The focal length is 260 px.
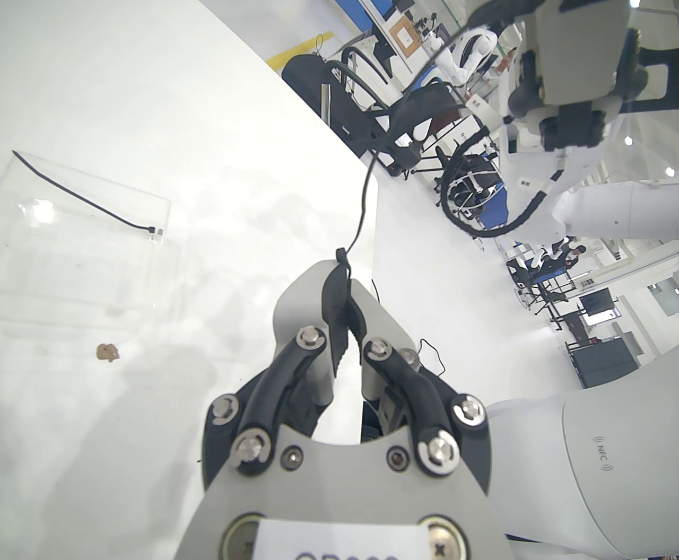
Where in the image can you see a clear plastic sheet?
(79, 255)

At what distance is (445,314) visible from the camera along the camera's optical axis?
2.37 meters

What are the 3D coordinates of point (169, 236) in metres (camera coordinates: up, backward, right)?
(0.039, -0.223, -0.158)

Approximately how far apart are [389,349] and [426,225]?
3.16 metres

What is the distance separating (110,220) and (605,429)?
567mm

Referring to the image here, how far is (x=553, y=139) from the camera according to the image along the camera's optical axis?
10.5cm

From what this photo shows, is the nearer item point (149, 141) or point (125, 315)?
point (125, 315)

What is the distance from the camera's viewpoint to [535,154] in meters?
0.18

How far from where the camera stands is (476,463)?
0.195 ft

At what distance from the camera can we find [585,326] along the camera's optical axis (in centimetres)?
494.4

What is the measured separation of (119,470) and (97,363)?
6.6 centimetres

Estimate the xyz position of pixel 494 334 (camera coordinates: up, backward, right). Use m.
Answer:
(-0.639, -2.932, 1.751)

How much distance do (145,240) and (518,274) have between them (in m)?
5.57

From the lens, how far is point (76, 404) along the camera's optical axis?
14.0cm

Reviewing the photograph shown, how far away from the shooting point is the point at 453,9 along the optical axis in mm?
3884

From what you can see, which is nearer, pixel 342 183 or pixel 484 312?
pixel 342 183

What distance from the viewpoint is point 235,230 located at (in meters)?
0.28

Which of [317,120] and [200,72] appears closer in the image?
[200,72]

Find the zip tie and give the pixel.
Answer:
(363,207)
